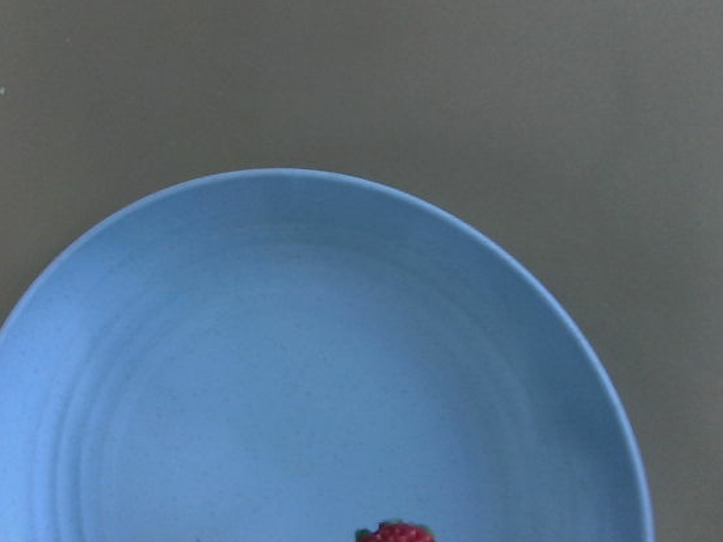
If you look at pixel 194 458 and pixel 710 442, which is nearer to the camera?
pixel 710 442

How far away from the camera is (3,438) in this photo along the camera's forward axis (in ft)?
0.695

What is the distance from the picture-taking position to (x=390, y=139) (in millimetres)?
218

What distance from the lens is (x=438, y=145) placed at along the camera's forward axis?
0.705 ft

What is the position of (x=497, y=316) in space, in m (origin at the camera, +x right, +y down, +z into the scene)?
(0.043, 0.015, 0.193)

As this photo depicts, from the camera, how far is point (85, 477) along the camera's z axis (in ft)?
0.731

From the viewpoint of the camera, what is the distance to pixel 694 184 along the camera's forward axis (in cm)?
20.1

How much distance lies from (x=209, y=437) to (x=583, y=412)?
128 mm

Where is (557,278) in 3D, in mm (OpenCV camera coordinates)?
(66, 3, 206)

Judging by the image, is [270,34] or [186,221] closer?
[186,221]

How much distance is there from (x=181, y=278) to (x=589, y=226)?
143 millimetres

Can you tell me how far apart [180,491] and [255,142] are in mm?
131

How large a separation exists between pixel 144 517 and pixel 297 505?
0.190 ft

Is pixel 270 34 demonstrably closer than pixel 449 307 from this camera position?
No

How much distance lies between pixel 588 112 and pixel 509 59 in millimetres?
32

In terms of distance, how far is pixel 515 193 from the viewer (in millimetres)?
210

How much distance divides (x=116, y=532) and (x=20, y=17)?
0.206 metres

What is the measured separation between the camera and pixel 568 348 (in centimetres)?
18.0

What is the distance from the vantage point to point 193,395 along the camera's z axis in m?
0.221

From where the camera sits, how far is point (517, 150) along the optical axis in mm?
211

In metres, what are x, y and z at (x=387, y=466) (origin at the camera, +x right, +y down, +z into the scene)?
(0.009, 0.067, 0.209)
